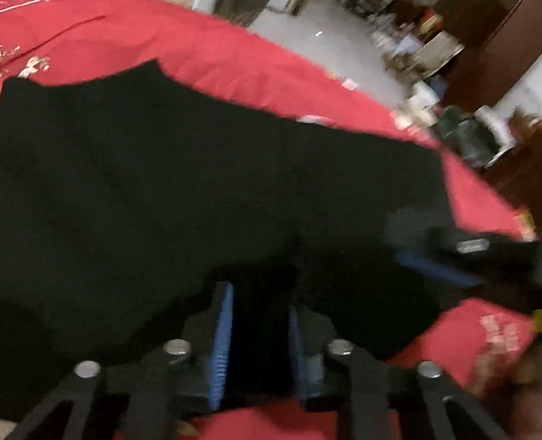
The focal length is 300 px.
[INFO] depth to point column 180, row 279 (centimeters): 14.3
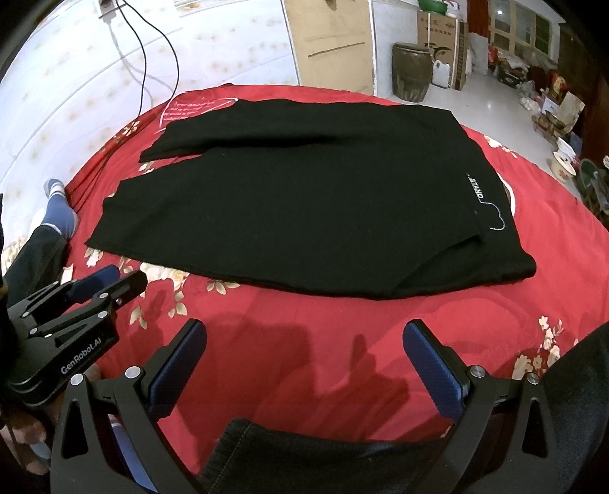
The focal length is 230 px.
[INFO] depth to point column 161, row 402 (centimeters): 5.9
